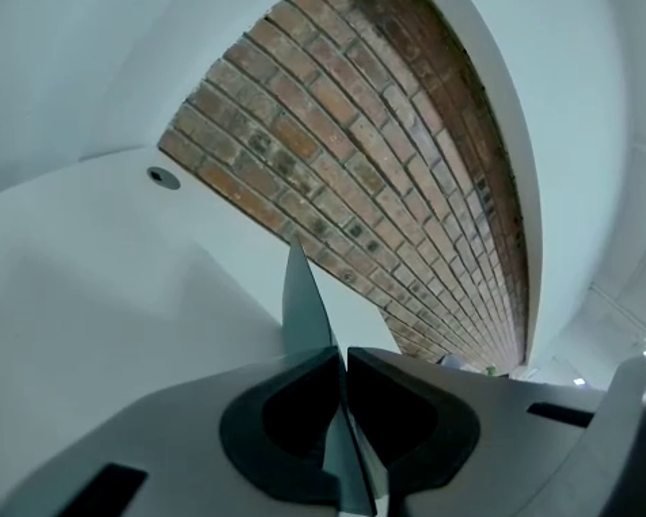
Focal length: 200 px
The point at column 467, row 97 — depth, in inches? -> 15.3
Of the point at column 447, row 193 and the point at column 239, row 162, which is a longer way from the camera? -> point at column 447, row 193
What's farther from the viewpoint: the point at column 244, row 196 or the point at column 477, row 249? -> point at column 477, row 249
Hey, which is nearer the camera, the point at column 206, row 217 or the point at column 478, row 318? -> point at column 206, row 217
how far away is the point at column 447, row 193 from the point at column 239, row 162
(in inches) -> 22.5
